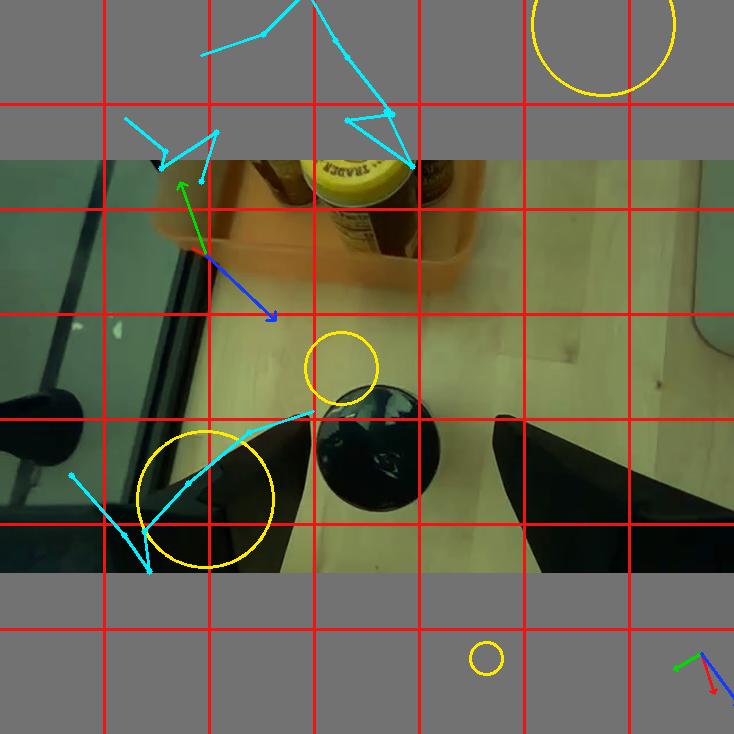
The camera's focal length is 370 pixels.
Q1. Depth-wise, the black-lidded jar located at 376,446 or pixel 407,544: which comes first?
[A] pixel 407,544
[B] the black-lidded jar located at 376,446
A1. B

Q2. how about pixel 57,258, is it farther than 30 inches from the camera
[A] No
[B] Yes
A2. B

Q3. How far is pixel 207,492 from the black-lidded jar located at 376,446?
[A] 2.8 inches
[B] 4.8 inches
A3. A

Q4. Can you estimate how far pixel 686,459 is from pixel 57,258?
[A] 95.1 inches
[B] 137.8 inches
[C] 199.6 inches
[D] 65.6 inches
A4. D

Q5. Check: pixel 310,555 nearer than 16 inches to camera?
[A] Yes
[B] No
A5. A

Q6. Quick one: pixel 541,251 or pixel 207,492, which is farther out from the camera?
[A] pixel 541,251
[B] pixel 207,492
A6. A

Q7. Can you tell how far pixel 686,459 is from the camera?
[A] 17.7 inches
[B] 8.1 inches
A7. B

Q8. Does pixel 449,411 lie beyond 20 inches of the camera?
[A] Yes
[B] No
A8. B

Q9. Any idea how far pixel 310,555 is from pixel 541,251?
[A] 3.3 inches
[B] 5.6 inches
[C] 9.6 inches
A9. C

